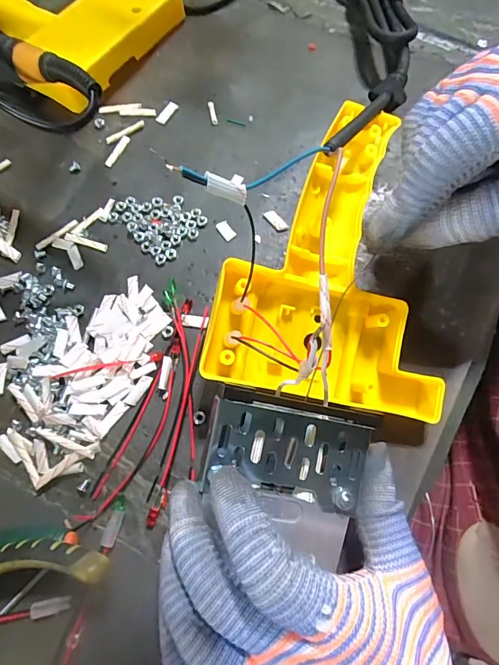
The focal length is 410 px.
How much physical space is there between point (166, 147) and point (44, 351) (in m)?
0.166

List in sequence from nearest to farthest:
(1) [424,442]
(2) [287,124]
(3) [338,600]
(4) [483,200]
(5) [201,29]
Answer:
1. (3) [338,600]
2. (4) [483,200]
3. (1) [424,442]
4. (2) [287,124]
5. (5) [201,29]

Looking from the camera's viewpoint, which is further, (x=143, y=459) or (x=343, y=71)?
(x=343, y=71)

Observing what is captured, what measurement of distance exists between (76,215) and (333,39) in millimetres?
239

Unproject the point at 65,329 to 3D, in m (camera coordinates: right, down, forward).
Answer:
(-0.114, -0.002, 0.252)

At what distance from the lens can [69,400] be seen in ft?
0.773

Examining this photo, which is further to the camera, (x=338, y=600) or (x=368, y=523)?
(x=368, y=523)

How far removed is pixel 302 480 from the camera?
19.4 centimetres

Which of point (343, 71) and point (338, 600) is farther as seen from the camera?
point (343, 71)

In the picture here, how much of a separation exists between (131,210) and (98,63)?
0.119 meters

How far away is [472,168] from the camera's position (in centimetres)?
15.8

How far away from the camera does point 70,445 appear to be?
0.752ft

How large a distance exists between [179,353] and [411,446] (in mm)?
144

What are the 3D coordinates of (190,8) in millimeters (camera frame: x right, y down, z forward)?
(-48, -266, 333)

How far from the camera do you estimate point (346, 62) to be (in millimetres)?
306

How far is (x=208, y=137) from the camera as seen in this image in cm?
29.4

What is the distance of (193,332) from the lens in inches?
9.84

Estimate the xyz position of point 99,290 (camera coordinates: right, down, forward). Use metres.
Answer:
(-0.097, -0.027, 0.263)

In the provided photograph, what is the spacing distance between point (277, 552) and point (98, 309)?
0.585ft

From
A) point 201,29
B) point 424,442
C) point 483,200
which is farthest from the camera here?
point 201,29

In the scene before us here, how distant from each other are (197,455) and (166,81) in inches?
10.85

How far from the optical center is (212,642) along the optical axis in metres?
0.159

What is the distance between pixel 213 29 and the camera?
32.7cm
